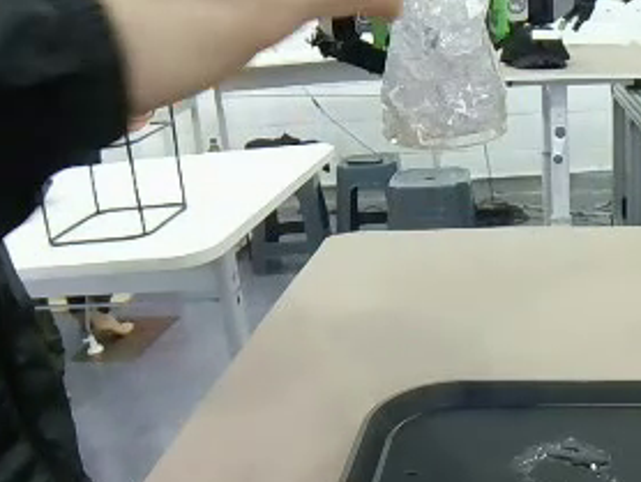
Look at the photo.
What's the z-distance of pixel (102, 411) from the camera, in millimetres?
About 2548 millimetres.
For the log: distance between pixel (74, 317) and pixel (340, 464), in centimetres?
About 281 centimetres.
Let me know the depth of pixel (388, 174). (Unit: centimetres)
About 335 centimetres.
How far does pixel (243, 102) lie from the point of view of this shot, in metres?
About 3.69 metres.
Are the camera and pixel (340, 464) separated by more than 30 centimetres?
Yes.
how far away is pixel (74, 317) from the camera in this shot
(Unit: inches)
About 123 inches.
